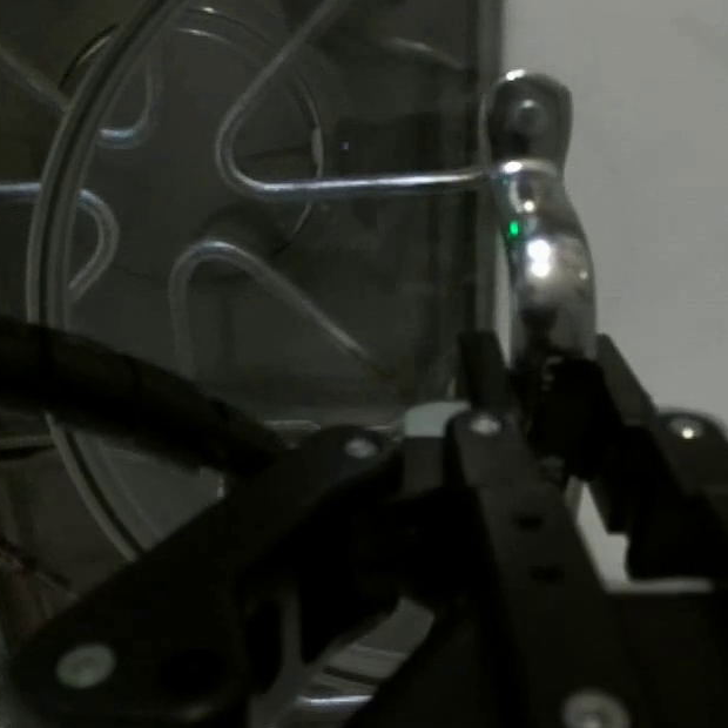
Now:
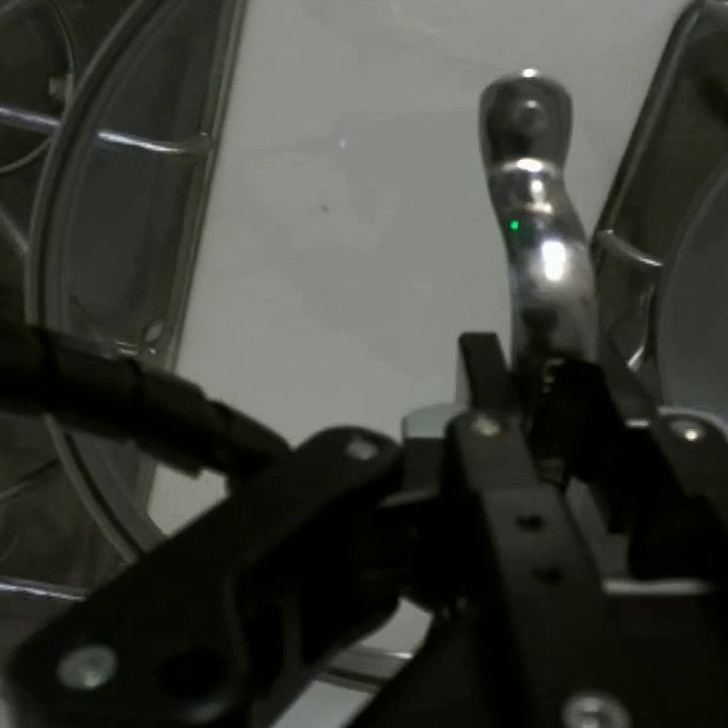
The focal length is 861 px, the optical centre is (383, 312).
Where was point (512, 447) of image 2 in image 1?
on the gripper
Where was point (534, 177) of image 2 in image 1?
moved
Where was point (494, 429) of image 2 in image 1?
on the gripper
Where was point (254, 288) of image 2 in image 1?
hidden
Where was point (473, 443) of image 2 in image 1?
on the gripper
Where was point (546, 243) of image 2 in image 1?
moved
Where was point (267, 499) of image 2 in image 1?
on the gripper
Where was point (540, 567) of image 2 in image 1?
on the gripper
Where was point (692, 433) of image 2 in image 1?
on the gripper
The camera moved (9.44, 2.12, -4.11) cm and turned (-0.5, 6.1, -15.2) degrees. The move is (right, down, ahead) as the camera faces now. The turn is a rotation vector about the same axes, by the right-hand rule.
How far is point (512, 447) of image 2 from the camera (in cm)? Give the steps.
In image 1: it moves with the camera, so can't triangulate
Estimated depth: about 12.5 cm
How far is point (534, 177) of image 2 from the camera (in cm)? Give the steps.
In image 1: it moved, so can't triangulate
Estimated depth: about 17.0 cm
